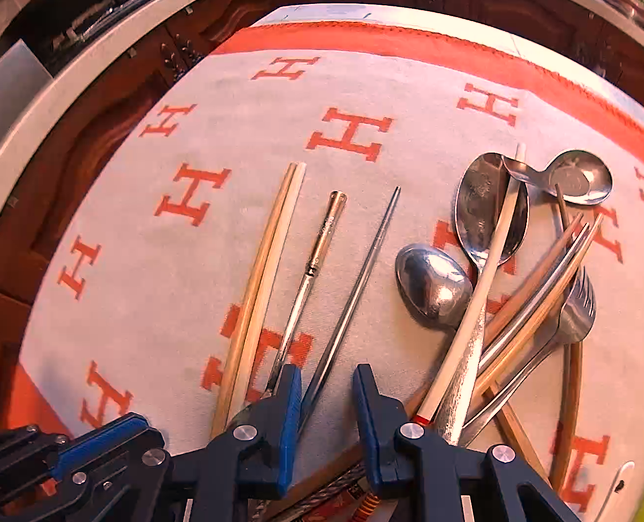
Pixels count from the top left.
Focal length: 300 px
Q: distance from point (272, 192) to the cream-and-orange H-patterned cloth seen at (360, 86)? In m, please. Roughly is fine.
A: ~0.13 m
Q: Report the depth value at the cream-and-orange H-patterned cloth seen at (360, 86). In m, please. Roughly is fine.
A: ~0.23 m
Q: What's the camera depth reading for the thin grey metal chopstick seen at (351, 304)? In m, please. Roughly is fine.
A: ~0.15 m
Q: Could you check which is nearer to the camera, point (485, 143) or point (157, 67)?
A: Point (485, 143)
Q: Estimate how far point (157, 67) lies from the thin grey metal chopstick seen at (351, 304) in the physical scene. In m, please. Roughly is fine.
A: ~0.56 m
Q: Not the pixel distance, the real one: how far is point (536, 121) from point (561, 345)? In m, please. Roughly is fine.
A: ~0.19 m
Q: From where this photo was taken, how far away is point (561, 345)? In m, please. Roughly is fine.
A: ~0.12 m
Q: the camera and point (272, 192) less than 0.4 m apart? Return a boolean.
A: True
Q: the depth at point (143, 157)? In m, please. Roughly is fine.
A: ~0.24 m
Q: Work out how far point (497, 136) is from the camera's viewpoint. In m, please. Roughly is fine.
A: ~0.19 m
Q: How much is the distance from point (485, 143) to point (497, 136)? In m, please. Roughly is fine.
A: ~0.02 m
